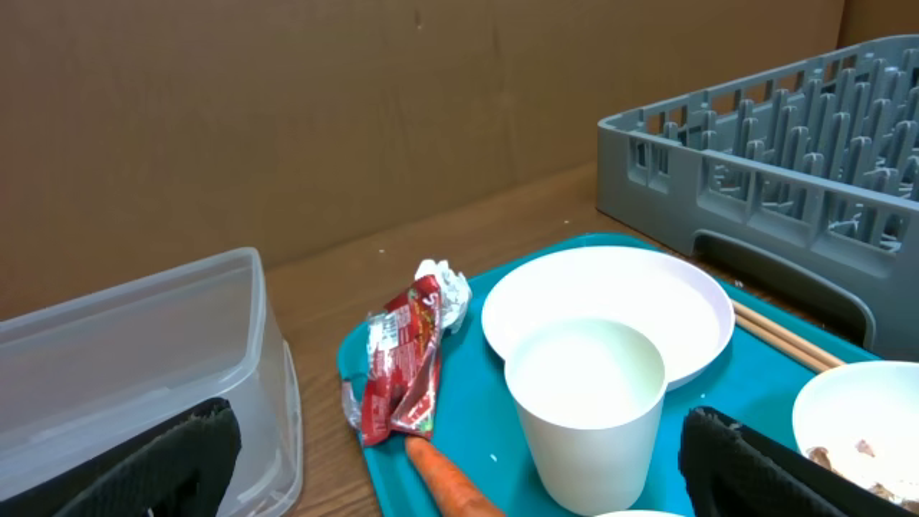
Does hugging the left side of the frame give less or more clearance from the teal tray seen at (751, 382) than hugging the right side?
more

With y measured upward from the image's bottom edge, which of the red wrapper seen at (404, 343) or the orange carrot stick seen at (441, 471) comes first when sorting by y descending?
the red wrapper

